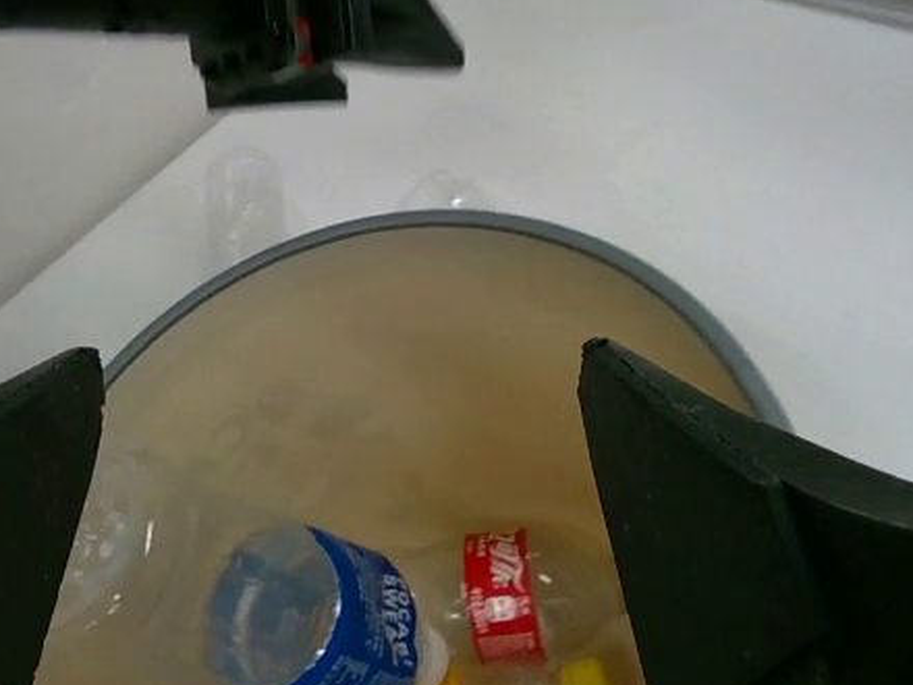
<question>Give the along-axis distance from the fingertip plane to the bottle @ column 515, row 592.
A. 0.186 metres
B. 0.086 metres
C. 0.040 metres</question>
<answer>C.</answer>
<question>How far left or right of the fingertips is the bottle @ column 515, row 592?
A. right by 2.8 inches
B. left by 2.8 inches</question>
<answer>A.</answer>
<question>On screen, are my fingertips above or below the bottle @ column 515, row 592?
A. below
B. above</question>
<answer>B.</answer>
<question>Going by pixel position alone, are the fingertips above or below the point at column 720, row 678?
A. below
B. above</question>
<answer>B.</answer>
